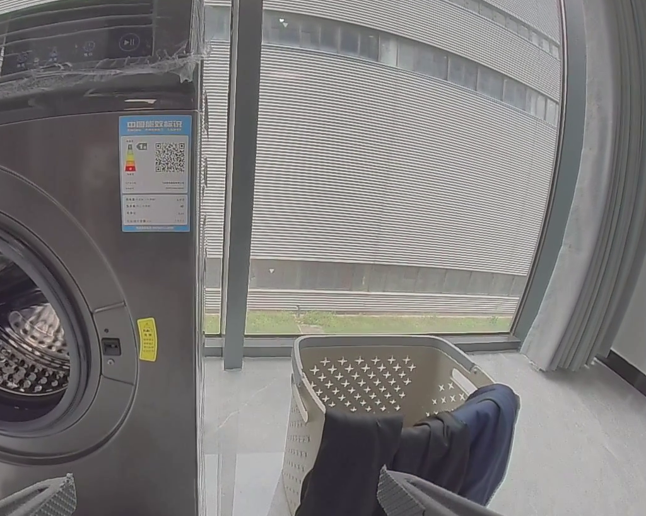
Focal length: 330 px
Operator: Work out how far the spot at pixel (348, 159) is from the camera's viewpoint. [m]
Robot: about 1.165 m
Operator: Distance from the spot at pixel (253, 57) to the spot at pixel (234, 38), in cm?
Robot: about 8.2 cm
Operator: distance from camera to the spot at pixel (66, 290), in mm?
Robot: about 275 mm
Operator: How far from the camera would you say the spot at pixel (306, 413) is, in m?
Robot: about 0.494 m
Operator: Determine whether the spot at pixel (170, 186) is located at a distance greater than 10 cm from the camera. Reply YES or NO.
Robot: YES
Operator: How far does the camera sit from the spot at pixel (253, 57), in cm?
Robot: about 83.5 cm
